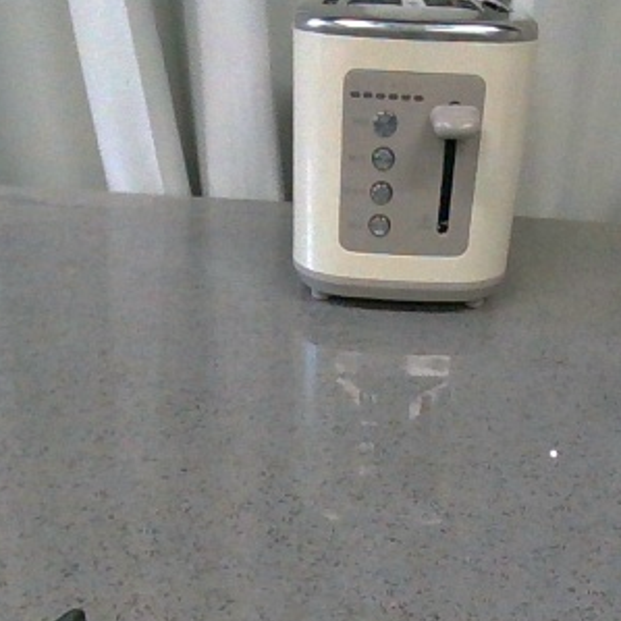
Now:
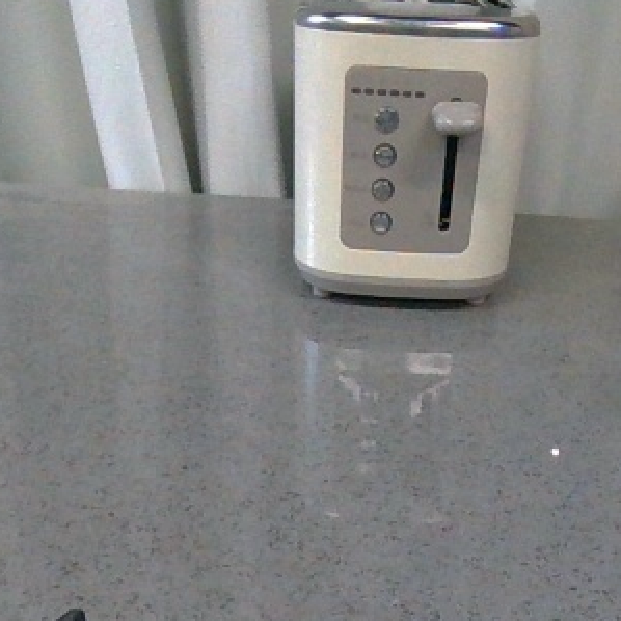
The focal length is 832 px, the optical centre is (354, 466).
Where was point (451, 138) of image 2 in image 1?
[450, 141]
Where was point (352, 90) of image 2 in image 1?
[350, 93]
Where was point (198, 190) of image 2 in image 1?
[197, 193]
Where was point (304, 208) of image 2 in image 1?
[303, 211]
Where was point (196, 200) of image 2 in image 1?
[195, 203]
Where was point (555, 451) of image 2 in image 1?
[553, 453]
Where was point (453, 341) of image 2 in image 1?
[452, 344]
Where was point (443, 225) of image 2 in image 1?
[441, 228]
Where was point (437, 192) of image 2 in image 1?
[435, 195]
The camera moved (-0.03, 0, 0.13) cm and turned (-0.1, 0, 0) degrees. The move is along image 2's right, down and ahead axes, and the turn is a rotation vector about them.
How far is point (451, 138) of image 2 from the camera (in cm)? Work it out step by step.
Match in image 1: (450, 141)
Lens distortion: small
With the camera's turn undone = (450, 141) rotated by (0.1, 0, 0) degrees = (450, 139)
Disparity in x = 450 - 451 = -1 px, too small to triangulate
Depth ≈ 49.8 cm
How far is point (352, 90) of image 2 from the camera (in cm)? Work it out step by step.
Match in image 1: (350, 93)
Lens distortion: small
With the camera's turn undone = (350, 93) rotated by (0.1, 0, 0) degrees = (350, 91)
Disparity in x = 350 - 352 = -2 px, too small to triangulate
Depth ≈ 49.1 cm
